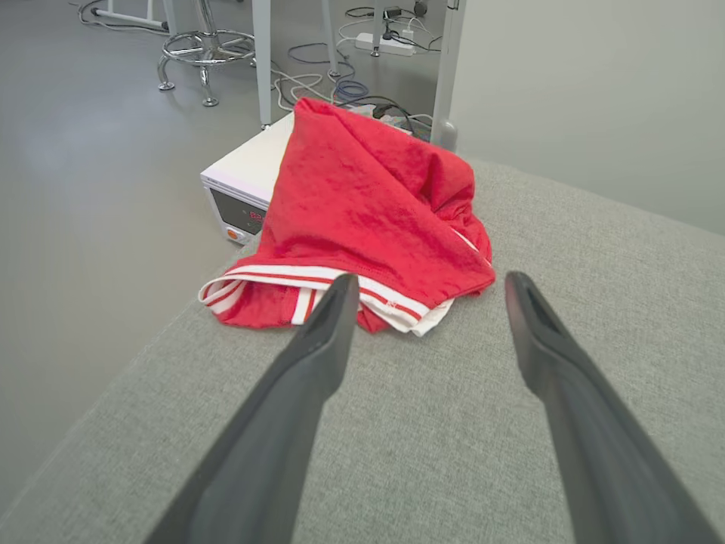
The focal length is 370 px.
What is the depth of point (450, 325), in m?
0.250
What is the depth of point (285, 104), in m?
1.118
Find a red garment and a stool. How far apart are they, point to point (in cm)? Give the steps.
Red garment: at (369, 217), depth ≈ 23.9 cm
Stool: at (205, 54), depth ≈ 107.7 cm
Offset in the image plane ≈ 83.4 cm
Depth offset = 107.7 - 23.9 = 83.8 cm
Total distance = sqrt(offset in the image plane^2 + depth offset^2) = sqrt(83.4^2 + 83.8^2) = 118.2 cm
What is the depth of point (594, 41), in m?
0.477
